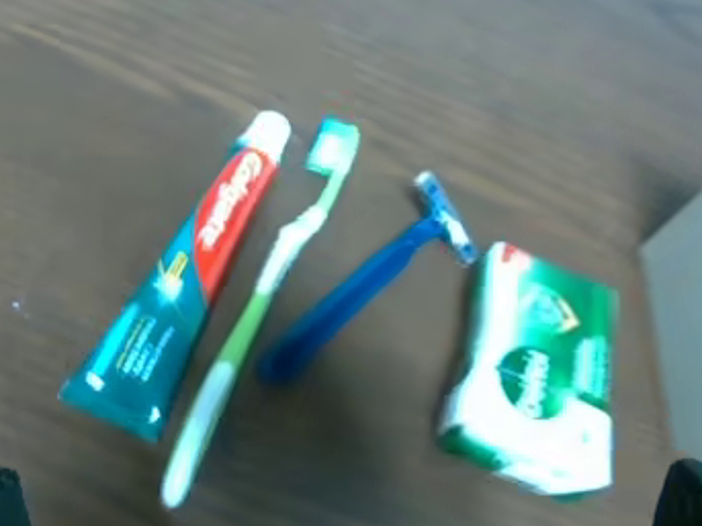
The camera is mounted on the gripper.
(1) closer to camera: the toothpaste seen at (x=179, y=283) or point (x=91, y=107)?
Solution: the toothpaste seen at (x=179, y=283)
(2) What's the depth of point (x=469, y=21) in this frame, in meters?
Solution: 0.403 m
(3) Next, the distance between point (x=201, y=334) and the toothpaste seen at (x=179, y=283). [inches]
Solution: 0.8 in
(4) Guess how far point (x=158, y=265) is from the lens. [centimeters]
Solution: 23.7 cm
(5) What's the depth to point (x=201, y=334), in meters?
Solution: 0.239 m
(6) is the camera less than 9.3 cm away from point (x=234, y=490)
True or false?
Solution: false
